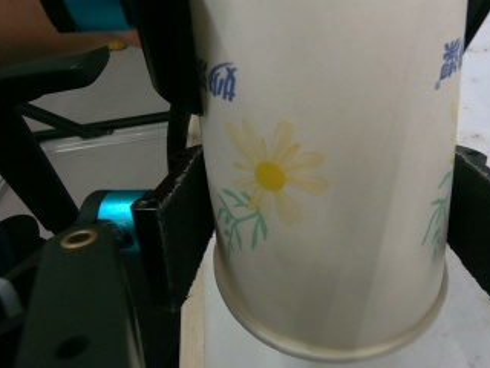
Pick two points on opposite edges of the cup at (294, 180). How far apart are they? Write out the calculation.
Physical size ≈ 6.0 cm
Opposite edges: (209, 180), (452, 180)
Apparent size = 452 − 209 = 243 px
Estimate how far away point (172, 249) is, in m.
0.076
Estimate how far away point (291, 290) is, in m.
0.082
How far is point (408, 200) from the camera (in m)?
0.073
